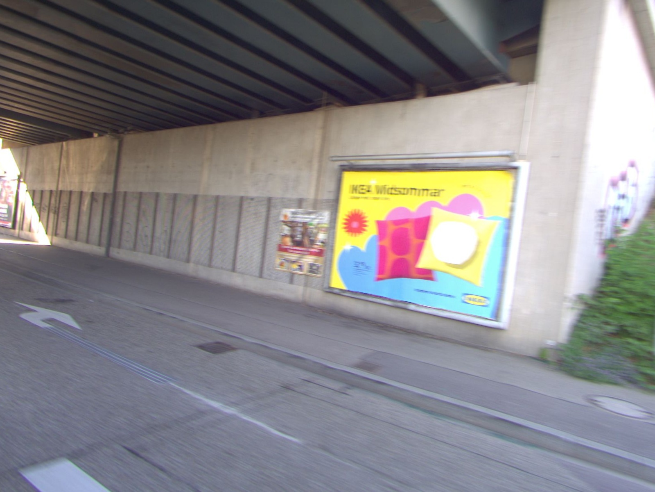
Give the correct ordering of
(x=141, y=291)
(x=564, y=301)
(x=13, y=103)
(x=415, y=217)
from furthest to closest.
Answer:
(x=13, y=103) → (x=141, y=291) → (x=415, y=217) → (x=564, y=301)

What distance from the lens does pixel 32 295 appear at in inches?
320

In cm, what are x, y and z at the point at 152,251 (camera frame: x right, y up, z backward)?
(-585, -16, -1355)

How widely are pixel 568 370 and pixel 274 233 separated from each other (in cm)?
690

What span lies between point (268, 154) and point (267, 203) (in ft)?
4.09

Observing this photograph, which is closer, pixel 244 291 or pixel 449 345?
pixel 449 345

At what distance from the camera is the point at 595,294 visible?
296 inches

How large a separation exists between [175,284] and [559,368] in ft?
29.0

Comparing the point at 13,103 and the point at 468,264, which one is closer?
the point at 468,264

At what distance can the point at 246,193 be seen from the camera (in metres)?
11.0

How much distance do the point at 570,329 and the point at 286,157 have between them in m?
7.14

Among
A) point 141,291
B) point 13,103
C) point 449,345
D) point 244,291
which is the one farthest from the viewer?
point 13,103

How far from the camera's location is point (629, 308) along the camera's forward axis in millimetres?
6555

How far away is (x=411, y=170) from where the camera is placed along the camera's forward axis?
8.02 metres

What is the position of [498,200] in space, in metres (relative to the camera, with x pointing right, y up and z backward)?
(2.96, 0.75, -6.96)

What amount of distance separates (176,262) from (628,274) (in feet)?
38.2

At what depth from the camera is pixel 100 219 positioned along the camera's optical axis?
15.8m

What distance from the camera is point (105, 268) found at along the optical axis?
1227 cm

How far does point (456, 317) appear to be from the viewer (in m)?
7.18

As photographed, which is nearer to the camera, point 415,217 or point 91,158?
point 415,217

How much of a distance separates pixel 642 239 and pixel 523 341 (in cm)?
474

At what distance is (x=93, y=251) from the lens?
16045mm

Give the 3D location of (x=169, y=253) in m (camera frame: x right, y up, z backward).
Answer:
(-5.03, -0.25, -12.91)
